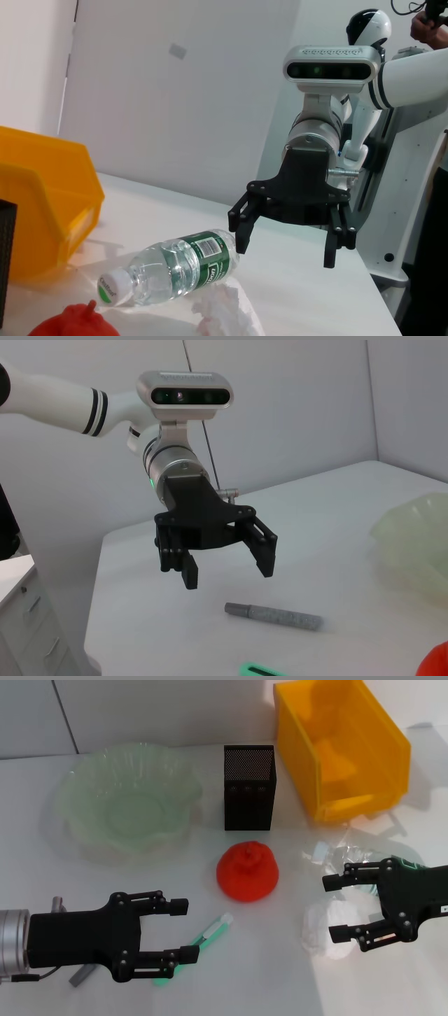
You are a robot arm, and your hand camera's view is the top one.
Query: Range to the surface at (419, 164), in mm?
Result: 2051 millimeters or so.
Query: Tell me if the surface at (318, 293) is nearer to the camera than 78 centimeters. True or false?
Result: True.
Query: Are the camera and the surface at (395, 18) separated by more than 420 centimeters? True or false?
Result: False.
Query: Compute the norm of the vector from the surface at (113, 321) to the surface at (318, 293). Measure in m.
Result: I get 0.275 meters.
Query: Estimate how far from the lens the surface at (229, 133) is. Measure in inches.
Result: That's 32.1 inches.
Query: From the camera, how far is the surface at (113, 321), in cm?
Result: Its depth is about 39.6 centimeters.
